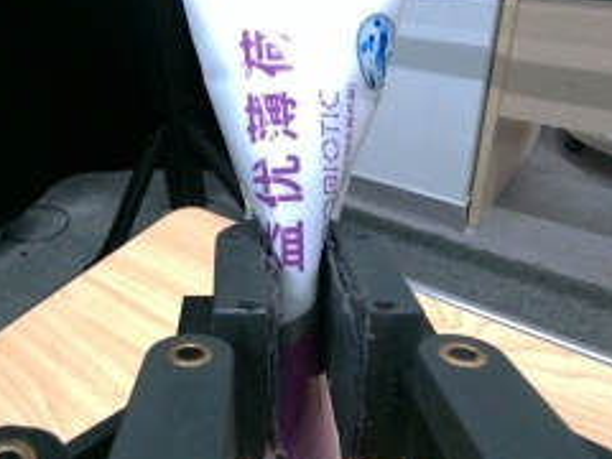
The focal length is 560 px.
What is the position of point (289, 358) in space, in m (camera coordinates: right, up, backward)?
(-0.003, -0.022, -0.097)

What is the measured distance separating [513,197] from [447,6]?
24.22 inches

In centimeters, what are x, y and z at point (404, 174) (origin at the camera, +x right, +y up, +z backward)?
(26.2, 15.0, -155.0)

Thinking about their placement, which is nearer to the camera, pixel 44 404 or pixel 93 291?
pixel 44 404

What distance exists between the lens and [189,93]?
1.413 m

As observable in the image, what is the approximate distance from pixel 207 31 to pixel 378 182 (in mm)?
1539

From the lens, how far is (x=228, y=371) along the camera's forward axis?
0.066m

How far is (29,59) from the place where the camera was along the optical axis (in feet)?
4.606

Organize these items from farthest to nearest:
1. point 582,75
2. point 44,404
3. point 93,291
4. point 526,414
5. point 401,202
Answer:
point 401,202
point 582,75
point 93,291
point 44,404
point 526,414

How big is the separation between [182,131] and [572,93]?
910 millimetres

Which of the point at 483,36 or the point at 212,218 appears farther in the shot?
the point at 483,36

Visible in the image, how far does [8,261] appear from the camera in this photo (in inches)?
59.19

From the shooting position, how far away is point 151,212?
68.36 inches

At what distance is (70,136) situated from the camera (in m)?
1.599

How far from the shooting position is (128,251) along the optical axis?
1.657 ft

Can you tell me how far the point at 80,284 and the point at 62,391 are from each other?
11.7cm

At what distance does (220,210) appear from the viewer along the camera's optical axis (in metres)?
1.694

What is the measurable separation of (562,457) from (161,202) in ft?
5.909

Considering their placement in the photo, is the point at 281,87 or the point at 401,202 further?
the point at 401,202

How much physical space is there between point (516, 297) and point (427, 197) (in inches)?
14.13

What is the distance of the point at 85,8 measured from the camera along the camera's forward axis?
1.498 meters

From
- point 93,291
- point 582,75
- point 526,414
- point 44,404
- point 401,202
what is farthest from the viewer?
point 401,202

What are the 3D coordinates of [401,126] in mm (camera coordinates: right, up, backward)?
(243, 268, -1474)
